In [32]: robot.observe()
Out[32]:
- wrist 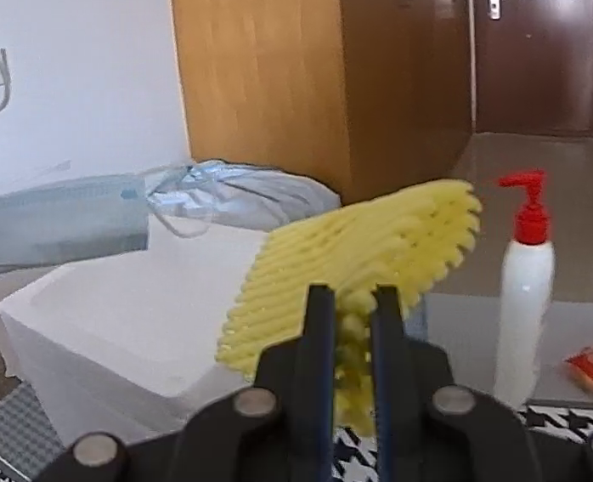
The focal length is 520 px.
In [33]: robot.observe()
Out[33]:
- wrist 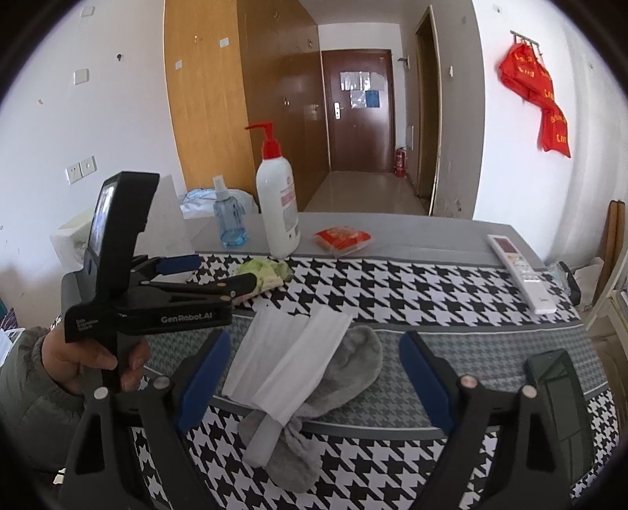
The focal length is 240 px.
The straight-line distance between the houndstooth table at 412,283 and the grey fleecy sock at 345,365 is 5.9 inches.
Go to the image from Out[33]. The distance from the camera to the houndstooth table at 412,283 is 11.5 inches.
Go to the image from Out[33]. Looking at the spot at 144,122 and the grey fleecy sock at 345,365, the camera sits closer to the grey fleecy sock at 345,365.
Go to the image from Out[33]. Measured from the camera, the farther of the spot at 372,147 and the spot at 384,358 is the spot at 372,147.
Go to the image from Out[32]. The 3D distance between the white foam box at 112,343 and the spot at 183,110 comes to 59.7 inches.
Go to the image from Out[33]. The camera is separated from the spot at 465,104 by 37.1 inches.
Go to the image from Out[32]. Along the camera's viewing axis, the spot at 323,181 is 62.0 inches out.
